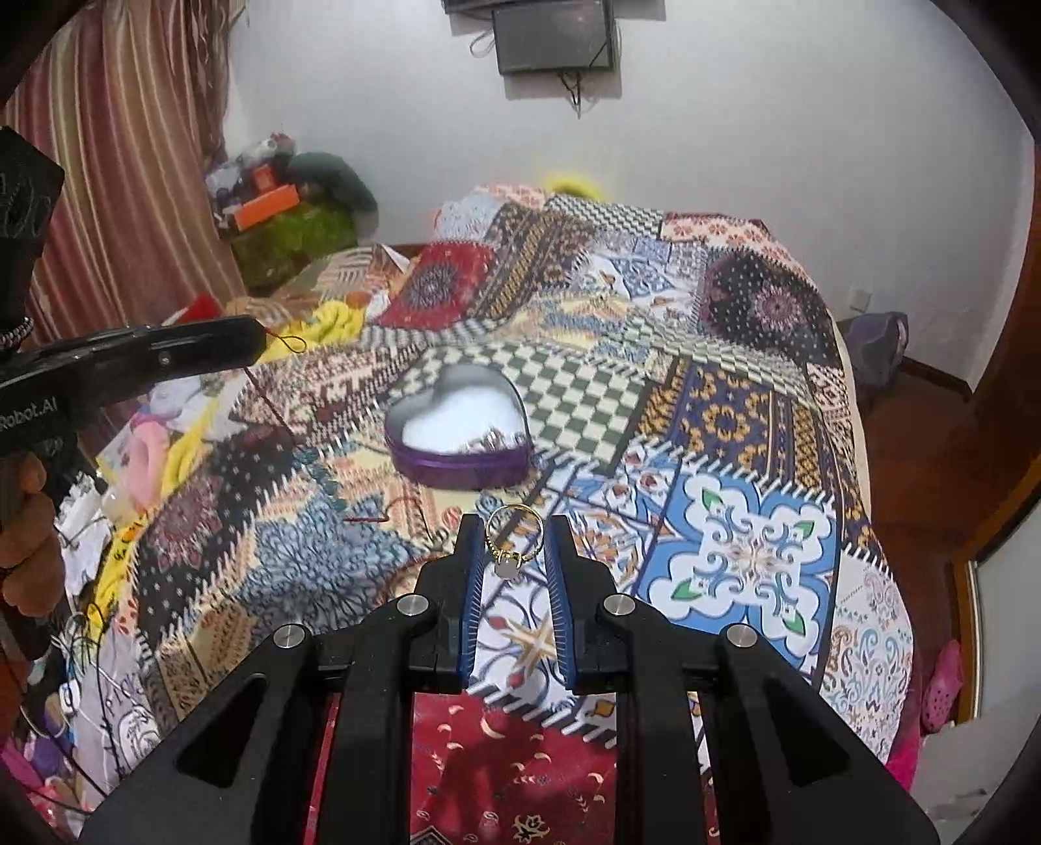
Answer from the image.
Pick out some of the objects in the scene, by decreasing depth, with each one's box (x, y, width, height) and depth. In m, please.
1. yellow cloth: [542, 174, 64, 28]; 1.270 m
2. orange box: [234, 185, 66, 46]; 1.194 m
3. orange box: [252, 164, 25, 30]; 1.143 m
4. yellow cloth: [257, 300, 108, 64]; 0.678 m
5. purple heart-shaped box: [385, 364, 149, 126]; 0.260 m

